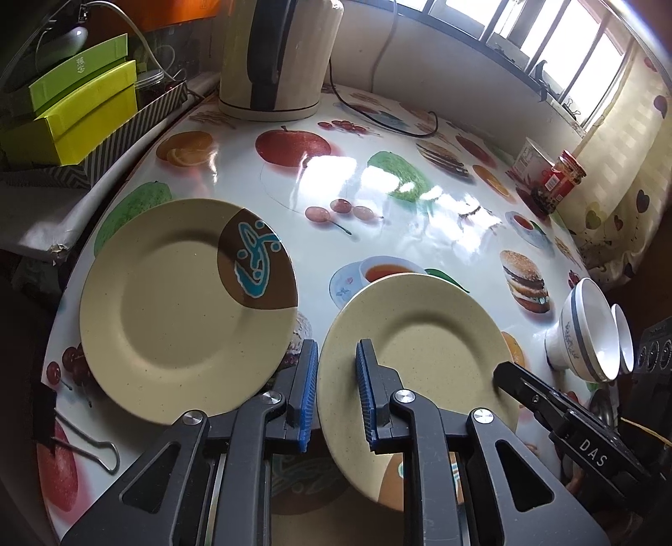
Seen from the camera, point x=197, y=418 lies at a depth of 6 cm.
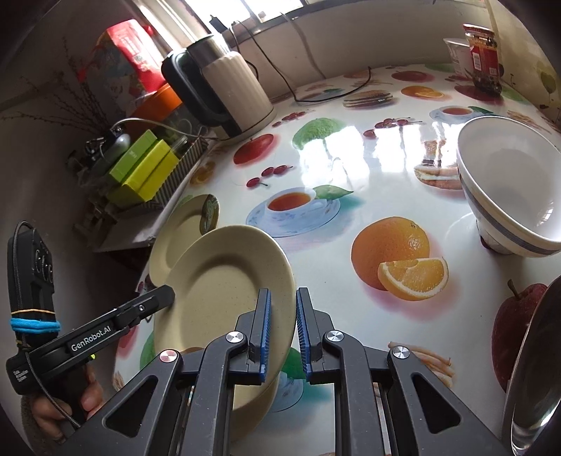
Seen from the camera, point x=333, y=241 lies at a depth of 18 cm.
